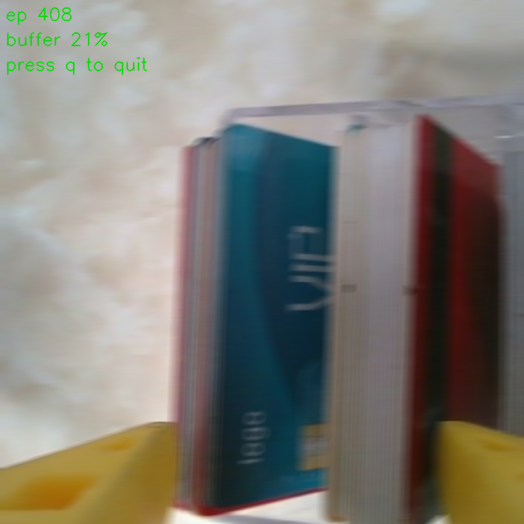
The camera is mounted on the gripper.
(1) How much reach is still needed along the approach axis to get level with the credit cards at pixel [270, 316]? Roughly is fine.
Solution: approximately 2 centimeters
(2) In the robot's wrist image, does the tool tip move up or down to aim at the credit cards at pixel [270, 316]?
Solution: up
